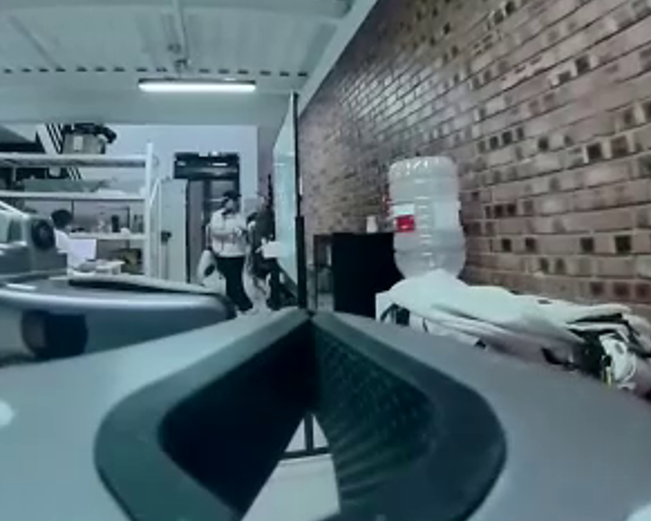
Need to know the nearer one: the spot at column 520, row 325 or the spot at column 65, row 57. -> the spot at column 520, row 325
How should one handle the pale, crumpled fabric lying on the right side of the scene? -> It should be gripped gently by a raised fold and lifted slowly so that it does not snag on anything nearby.
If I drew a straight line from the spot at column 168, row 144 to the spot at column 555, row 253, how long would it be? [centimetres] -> 438 cm
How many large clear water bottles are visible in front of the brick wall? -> There is one large clear water bottle in front of the brick wall.
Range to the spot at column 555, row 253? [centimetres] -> 92 cm
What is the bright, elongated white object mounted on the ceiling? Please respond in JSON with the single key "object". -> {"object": "light fixture"}
